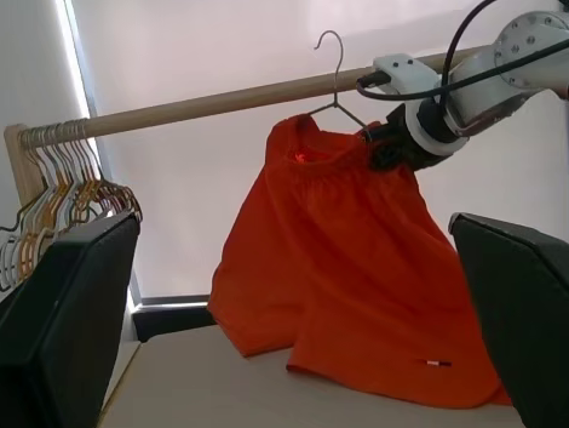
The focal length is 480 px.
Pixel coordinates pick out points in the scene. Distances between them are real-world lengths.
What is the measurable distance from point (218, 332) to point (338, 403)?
24.1 centimetres

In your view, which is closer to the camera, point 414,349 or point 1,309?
point 1,309

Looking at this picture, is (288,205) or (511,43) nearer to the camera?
(511,43)

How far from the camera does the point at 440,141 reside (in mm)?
459

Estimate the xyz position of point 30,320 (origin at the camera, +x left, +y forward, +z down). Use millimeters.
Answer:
(35, 63, 15)

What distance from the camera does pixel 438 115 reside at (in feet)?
1.457

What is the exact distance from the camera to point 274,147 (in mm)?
655

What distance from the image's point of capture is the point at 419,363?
0.484 m

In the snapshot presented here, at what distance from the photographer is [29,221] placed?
0.588m

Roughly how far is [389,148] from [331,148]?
112mm

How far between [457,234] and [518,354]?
0.032 meters

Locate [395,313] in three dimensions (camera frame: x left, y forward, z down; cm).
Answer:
(-11.9, 52.9, 10.8)

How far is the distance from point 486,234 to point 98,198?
694mm

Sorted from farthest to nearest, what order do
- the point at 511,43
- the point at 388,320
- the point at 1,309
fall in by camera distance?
1. the point at 388,320
2. the point at 511,43
3. the point at 1,309

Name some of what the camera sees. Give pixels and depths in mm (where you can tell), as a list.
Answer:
- wire hanger (335, 102)
- rail (224, 104): 646 mm

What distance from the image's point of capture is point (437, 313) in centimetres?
51.5

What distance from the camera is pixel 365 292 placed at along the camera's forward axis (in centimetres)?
55.0

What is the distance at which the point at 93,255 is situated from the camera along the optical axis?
0.076 meters
